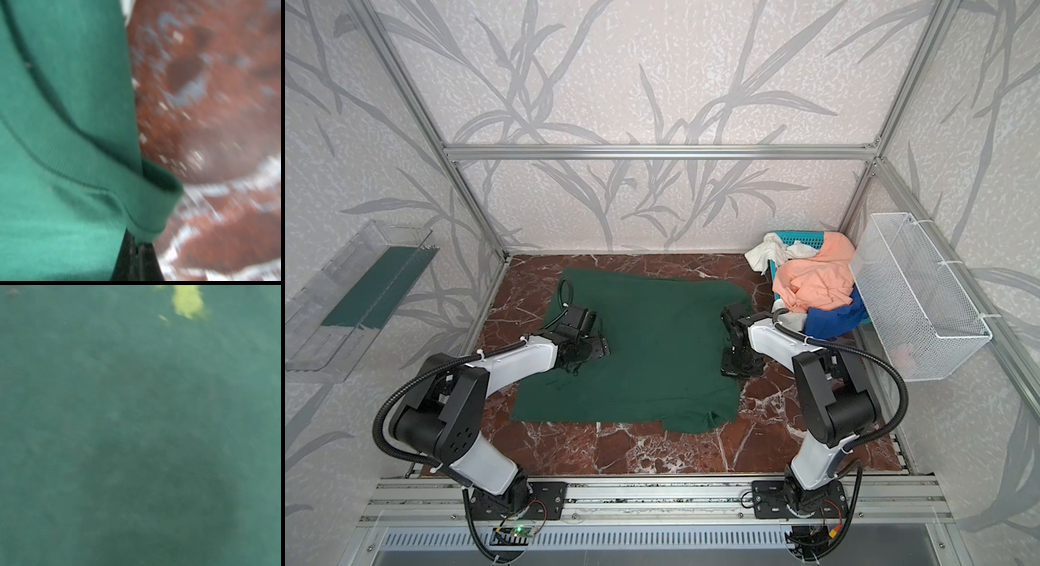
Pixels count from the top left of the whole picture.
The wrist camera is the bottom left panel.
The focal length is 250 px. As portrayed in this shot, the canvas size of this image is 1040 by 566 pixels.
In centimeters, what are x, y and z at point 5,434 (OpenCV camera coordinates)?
(-5.8, 0.5, 12.0)

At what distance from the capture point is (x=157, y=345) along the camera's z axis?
12.5 cm

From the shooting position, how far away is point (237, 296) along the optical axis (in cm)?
12.8

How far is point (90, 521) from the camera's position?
11.5 cm

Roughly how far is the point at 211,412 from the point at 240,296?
5.8 centimetres

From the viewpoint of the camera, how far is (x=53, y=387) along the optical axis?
123mm

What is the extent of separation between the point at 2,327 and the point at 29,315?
0.013m

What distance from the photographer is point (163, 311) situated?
0.127m

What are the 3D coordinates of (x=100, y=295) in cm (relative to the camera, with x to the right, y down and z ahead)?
(-1.8, -5.7, 12.9)

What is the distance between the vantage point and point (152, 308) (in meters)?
0.128

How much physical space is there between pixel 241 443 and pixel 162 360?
0.178 ft

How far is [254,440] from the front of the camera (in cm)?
11.9

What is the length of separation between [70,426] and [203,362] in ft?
0.229

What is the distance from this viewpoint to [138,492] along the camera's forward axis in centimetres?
11.6
